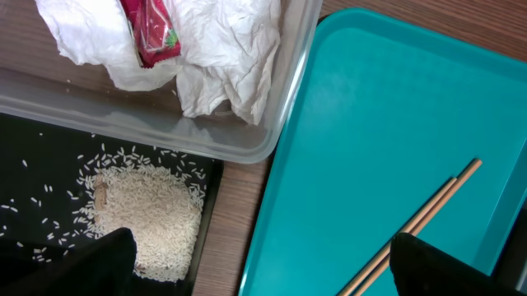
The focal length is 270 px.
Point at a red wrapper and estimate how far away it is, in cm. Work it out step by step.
Location: (158, 45)
Edges: (133, 34), (170, 22)
Size in pixels = sqrt((170 - 133)^2 + (34 - 22)^2) = 39 px
Physical size ≈ 3.2 cm
Distance from the camera = focal length * physical size / size in pixels = 270 * 3.2 / 39 = 22.2 cm
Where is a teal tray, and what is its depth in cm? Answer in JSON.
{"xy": [410, 105], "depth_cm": 28.8}
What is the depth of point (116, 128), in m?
0.171
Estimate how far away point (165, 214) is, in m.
0.281
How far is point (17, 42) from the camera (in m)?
0.237
